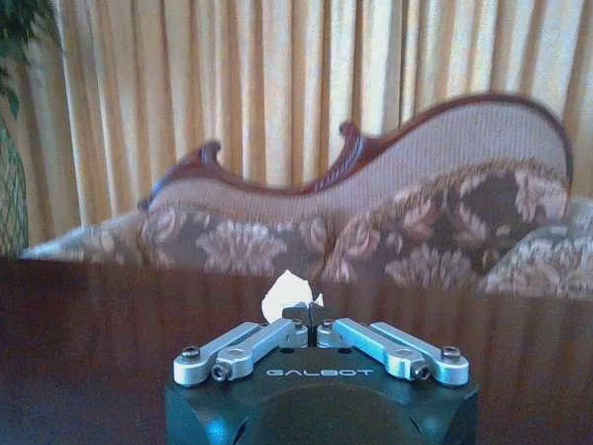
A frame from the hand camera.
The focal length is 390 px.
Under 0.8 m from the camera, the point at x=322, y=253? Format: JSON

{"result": false}

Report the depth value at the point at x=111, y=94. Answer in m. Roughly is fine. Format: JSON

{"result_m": 2.2}

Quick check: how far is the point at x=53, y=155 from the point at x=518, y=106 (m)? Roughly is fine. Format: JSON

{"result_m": 2.4}

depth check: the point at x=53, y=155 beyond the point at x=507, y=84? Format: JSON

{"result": true}

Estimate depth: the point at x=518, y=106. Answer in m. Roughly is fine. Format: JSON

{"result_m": 1.4}

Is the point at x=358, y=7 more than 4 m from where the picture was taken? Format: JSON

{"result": false}

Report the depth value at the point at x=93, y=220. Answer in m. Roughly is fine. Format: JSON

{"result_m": 2.3}

